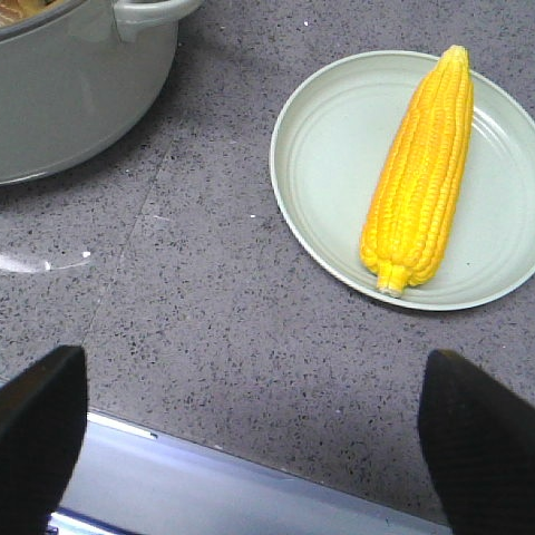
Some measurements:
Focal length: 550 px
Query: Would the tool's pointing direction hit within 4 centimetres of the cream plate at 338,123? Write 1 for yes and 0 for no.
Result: 0
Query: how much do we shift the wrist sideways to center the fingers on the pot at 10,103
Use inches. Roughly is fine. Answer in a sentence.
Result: The horizontal offset in the image from the tool tip to the pot at 10,103 is 5 inches left.
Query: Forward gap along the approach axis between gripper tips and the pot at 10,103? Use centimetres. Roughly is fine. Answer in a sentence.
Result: Measured along the approach axis, the fingertips are short of the pot at 10,103 by 18 centimetres.
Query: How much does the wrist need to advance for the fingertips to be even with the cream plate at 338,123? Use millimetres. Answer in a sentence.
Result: Measured along the approach axis, the fingertips are short of the cream plate at 338,123 by 301 millimetres.
